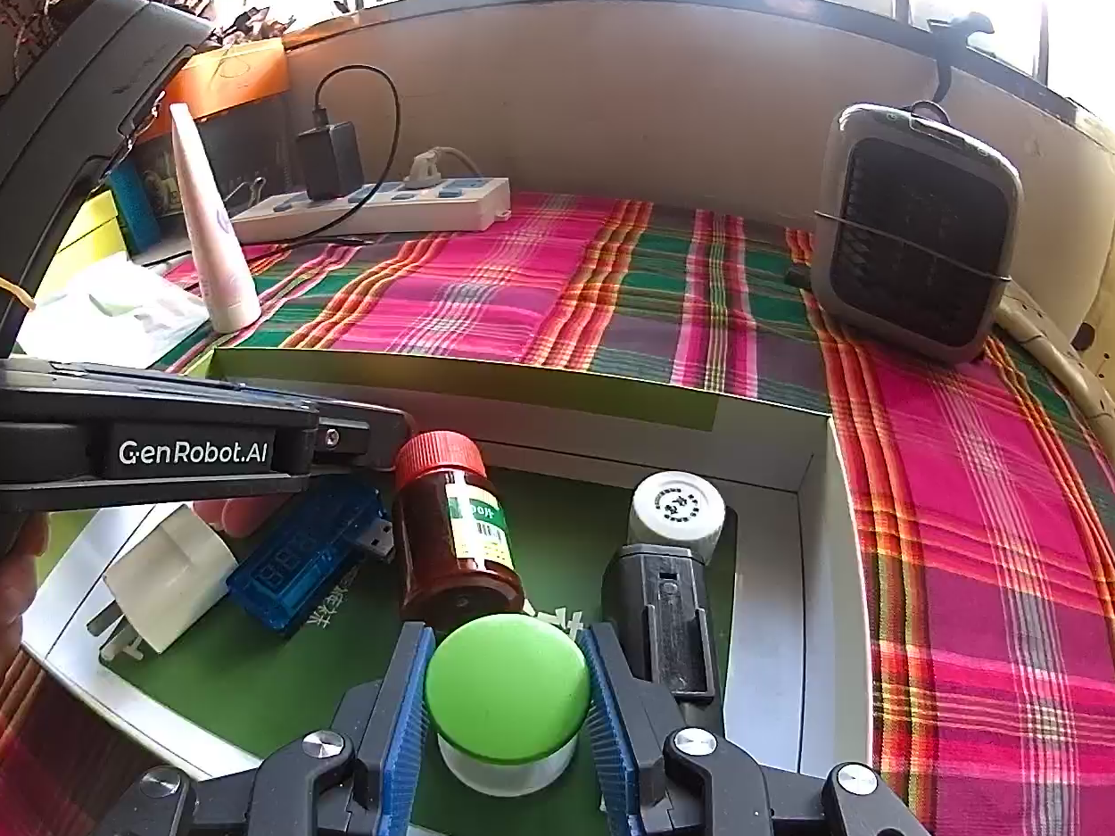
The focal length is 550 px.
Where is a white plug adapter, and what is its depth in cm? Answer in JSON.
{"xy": [171, 576], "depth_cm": 14.1}
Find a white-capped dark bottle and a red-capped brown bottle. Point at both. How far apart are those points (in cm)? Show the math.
White-capped dark bottle: at (679, 512), depth: about 14.5 cm
Red-capped brown bottle: at (457, 536), depth: about 13.2 cm
Difference in the image plane: about 6.0 cm
Depth difference = 14.5 - 13.2 = 1.3 cm
Straight-line distance = sqrt(difference in the image plane^2 + depth difference^2) = sqrt(6.0^2 + 1.3^2) = 6.1 cm
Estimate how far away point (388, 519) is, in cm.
17.1
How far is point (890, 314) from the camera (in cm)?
23.1
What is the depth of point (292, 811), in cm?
6.1
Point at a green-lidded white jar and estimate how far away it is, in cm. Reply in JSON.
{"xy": [510, 697], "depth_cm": 10.1}
